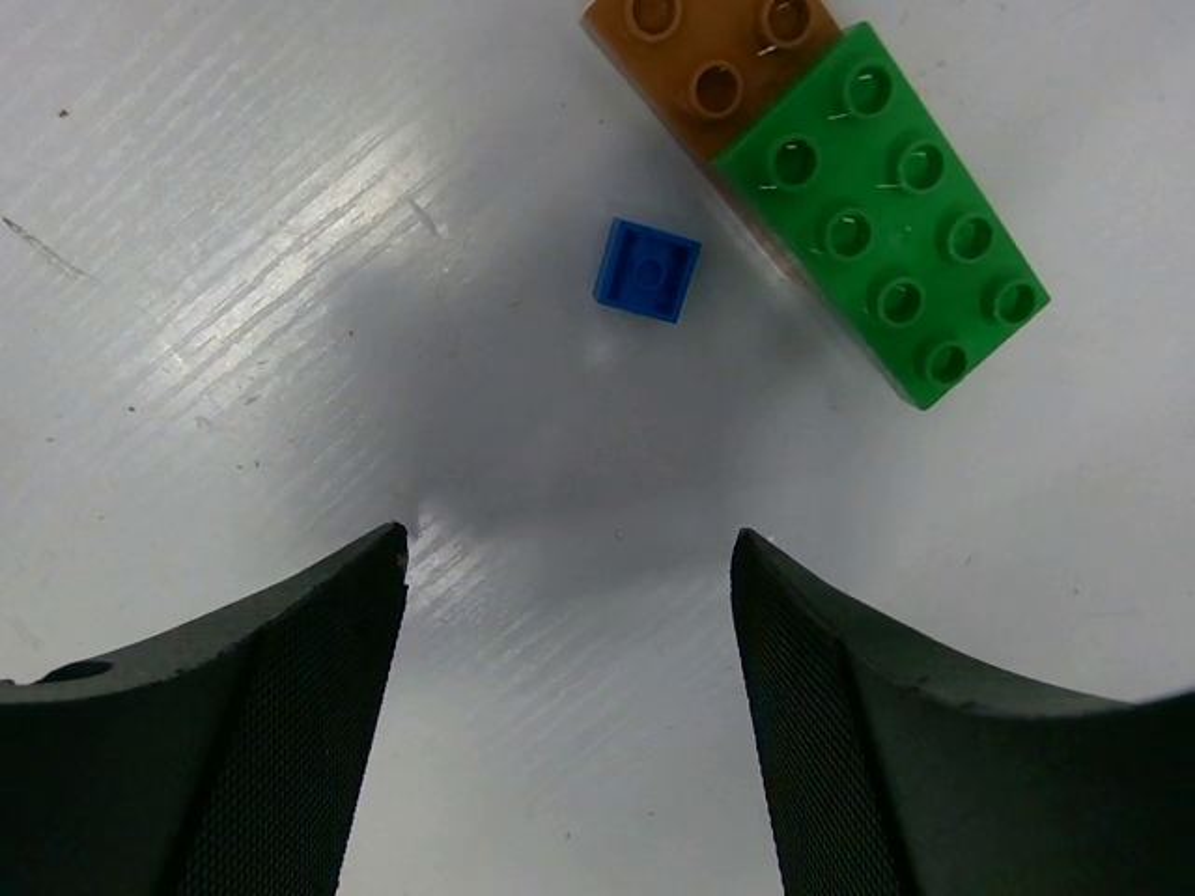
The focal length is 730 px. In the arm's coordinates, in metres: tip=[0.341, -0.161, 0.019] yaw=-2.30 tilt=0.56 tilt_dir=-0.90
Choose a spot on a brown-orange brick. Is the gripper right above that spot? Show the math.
Brown-orange brick: at (701, 66)
Going straight down, the gripper lands at: (562, 517)
Offset right in the picture ≈ 0.022 m
Offset up in the picture ≈ 0.087 m
Picture right, in the arm's axes = (cos(yaw), sin(yaw)) = (cos(-2.30), sin(-2.30)) = (-0.666, -0.746)
Picture up, in the arm's axes = (-sin(yaw), cos(yaw)) = (0.746, -0.666)
Move = offset right × picture right + offset up × picture up = 0.022 × (-0.666, -0.746) + 0.087 × (0.746, -0.666) = (0.050, -0.074) m
Goal = tip + move = (0.341, -0.161) + (0.050, -0.074) = (0.391, -0.235) m
Length of the move = √(0.050² + (-0.074)²) = 0.089 m
Lined up (within 0.02 m)? 0.089 ≥ 0.02, so no
